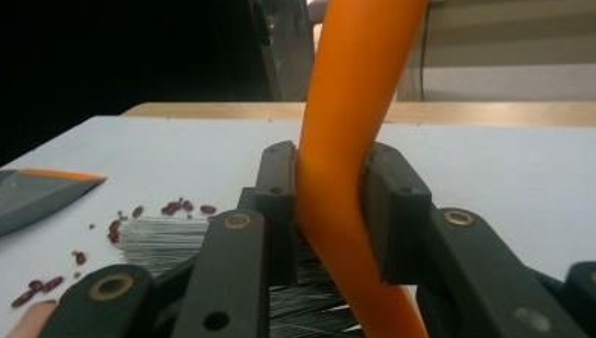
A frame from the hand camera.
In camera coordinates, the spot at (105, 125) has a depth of 23.4 inches.
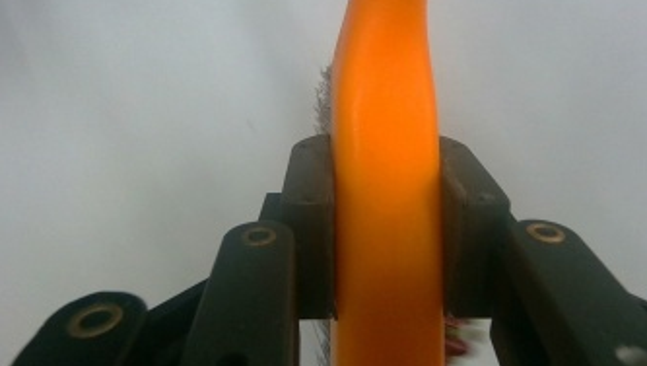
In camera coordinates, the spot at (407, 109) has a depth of 2.7 inches.
